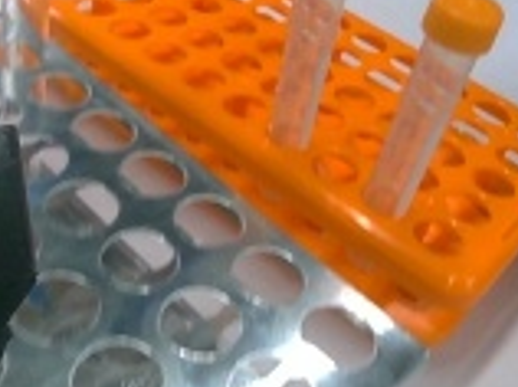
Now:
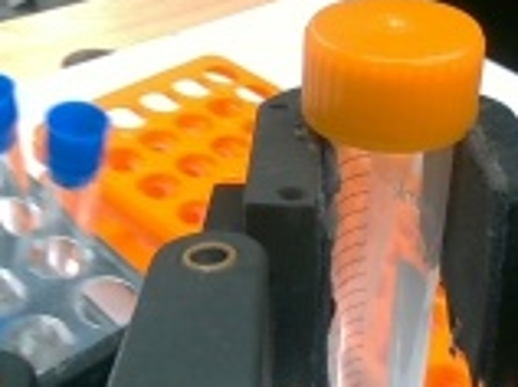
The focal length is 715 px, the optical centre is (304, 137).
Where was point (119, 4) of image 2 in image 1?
out of view
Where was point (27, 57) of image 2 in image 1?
out of view
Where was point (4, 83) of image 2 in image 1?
out of view
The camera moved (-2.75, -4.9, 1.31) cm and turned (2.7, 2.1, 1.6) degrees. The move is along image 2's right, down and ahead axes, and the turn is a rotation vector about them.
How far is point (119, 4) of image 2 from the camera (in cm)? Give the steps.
Same point in image 1: out of view, so can't triangulate
Depth by eye ≈ 56.9 cm
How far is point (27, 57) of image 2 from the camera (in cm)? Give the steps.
Same point in image 1: out of view, so can't triangulate
Depth by eye ≈ 47.8 cm
